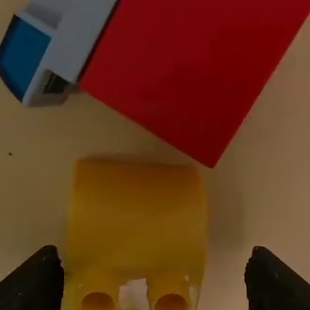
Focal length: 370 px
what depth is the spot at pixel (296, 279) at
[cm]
7.5 centimetres
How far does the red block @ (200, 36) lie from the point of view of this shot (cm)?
6.3 centimetres
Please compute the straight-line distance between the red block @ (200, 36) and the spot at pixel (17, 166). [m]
0.060 metres
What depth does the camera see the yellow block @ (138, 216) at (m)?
0.085 metres
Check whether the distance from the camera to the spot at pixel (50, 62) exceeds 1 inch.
yes
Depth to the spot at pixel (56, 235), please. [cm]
10.5 centimetres
